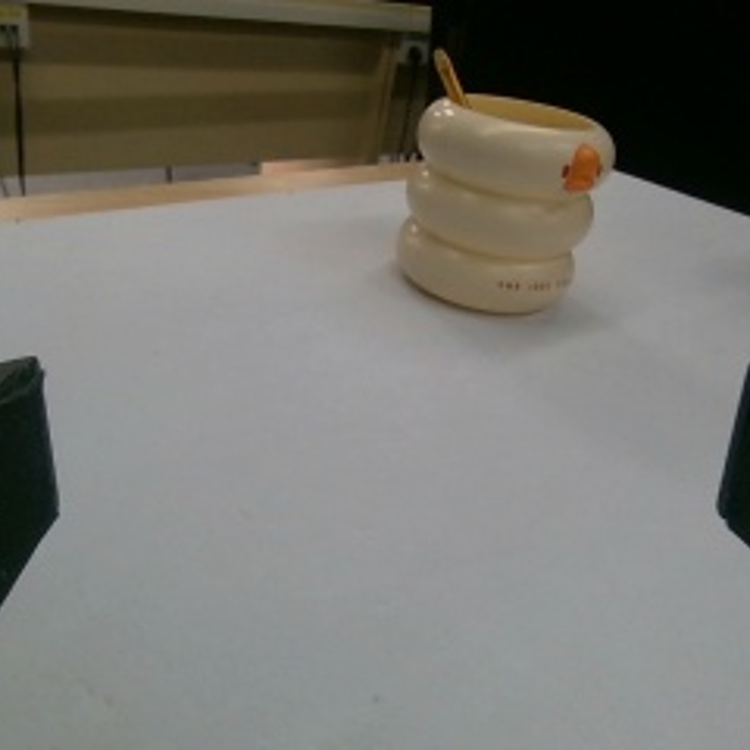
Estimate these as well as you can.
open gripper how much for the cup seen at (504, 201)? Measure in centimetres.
9.6 cm
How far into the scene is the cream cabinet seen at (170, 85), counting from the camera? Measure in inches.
62.5 in
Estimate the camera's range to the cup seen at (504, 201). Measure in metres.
0.339 m
